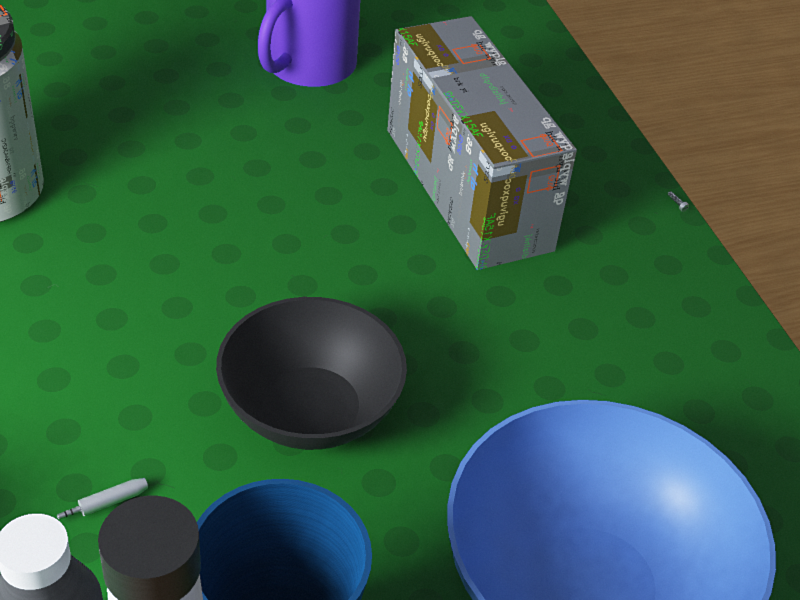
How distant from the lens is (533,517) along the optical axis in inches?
30.12

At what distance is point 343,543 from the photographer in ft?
2.131

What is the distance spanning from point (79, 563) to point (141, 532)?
20.9 centimetres

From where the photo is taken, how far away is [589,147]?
103.4 centimetres

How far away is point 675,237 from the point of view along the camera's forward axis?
964mm

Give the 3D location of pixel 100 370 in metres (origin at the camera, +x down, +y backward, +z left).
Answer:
(0.045, -0.831, 0.193)

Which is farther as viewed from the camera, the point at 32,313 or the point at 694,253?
the point at 694,253

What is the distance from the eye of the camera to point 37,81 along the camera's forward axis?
1.042 metres

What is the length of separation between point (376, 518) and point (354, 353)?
0.391 feet

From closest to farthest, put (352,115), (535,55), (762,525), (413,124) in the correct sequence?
(762,525), (413,124), (352,115), (535,55)

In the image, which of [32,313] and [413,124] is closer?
[32,313]

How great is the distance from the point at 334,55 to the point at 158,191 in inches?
7.69

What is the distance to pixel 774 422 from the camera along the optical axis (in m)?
0.842

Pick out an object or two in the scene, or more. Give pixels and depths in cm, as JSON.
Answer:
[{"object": "mug", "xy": [310, 40], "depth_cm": 103.3}, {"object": "plug", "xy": [107, 498], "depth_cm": 75.1}]

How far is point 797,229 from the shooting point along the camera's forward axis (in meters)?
2.246

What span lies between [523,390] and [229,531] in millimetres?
263

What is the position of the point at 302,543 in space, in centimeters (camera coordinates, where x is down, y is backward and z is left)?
(12.7, -67.0, 5.1)

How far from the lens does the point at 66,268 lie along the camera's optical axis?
2.934ft
